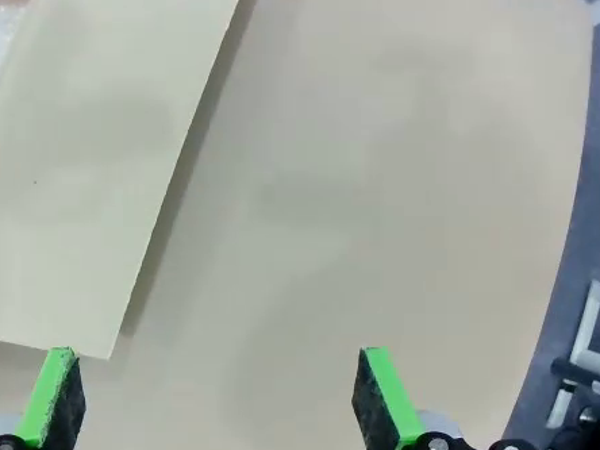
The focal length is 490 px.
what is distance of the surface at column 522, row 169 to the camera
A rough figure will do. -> 0.40 m
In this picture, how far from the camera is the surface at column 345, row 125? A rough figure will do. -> 0.37 m
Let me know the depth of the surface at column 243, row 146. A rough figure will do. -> 0.35 m
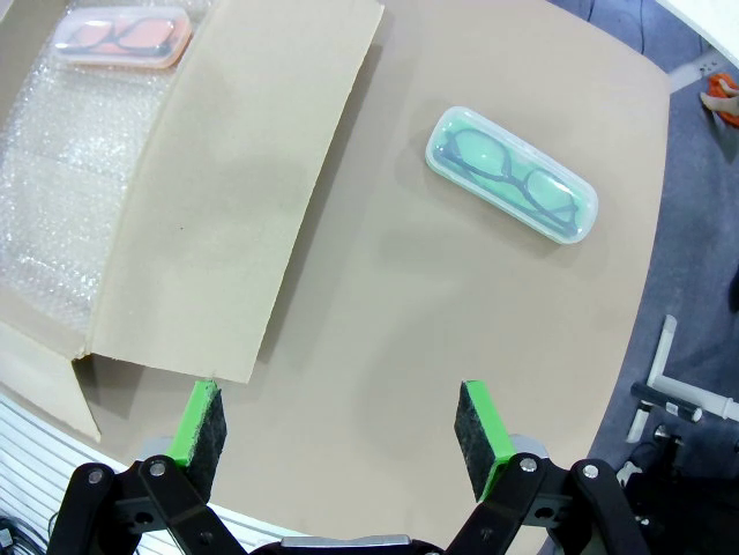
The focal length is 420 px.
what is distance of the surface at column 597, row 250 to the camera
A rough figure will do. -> 0.36 m
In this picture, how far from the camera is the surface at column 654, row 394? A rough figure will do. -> 1.14 m
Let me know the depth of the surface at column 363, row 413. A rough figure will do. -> 0.35 m
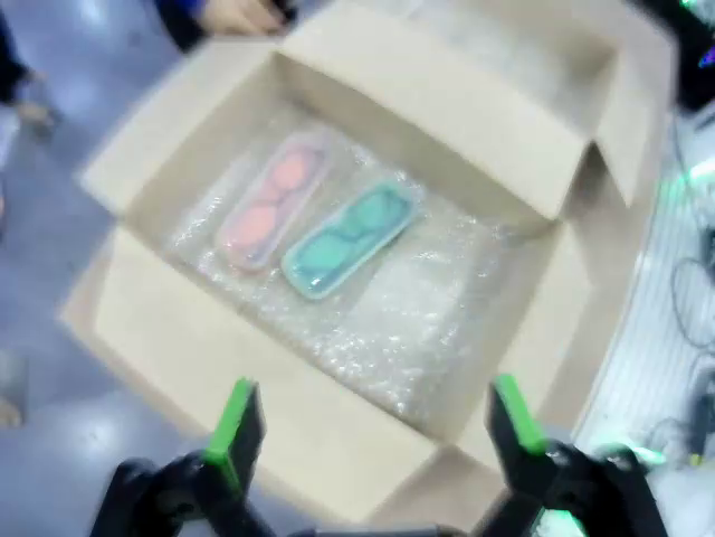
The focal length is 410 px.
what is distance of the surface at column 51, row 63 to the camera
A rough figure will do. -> 1.49 m
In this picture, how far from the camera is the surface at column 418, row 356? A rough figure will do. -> 0.43 m
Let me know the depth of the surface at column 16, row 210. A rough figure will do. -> 1.29 m
